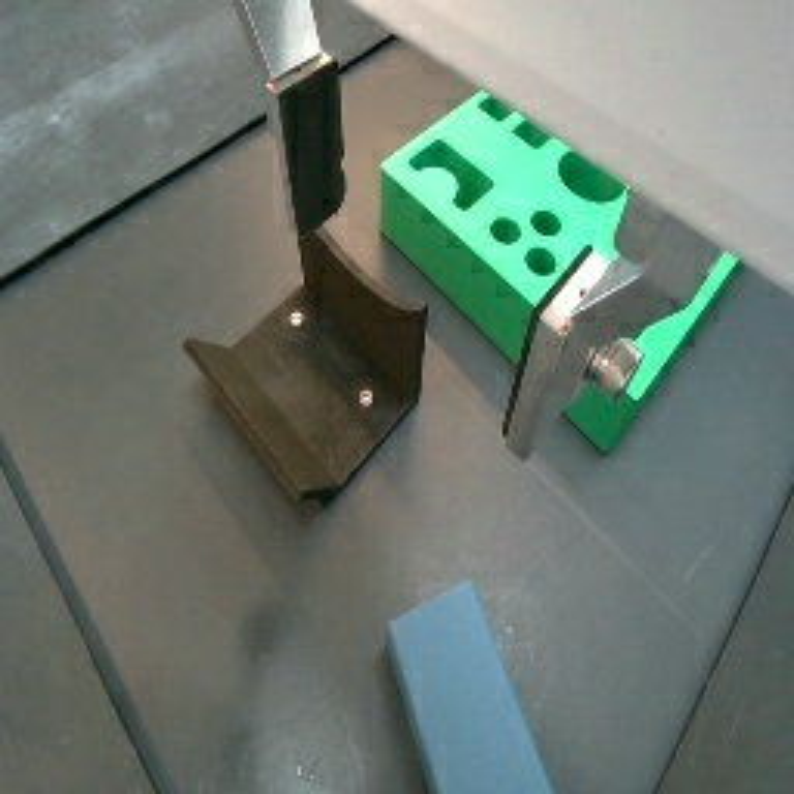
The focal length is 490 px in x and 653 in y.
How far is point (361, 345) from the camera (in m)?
0.353
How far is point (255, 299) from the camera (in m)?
0.385
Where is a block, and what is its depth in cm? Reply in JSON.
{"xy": [469, 730], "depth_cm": 22.6}
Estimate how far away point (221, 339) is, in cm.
36.6
